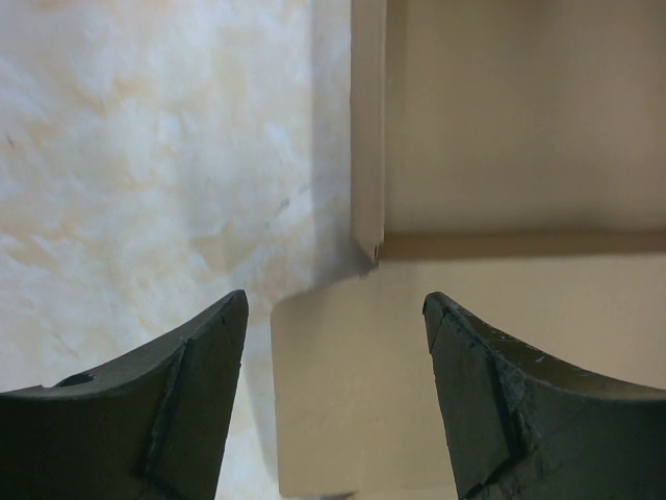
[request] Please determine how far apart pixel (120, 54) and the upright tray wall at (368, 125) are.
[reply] About 15.2 cm
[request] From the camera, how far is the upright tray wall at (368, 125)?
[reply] About 24.7 cm
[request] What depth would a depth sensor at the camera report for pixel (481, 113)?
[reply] About 26.8 cm
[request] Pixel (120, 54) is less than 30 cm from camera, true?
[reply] Yes
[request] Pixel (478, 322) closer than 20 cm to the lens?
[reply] Yes
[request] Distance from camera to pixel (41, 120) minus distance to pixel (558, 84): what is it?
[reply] About -3.7 cm
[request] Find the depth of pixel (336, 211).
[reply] About 26.4 cm
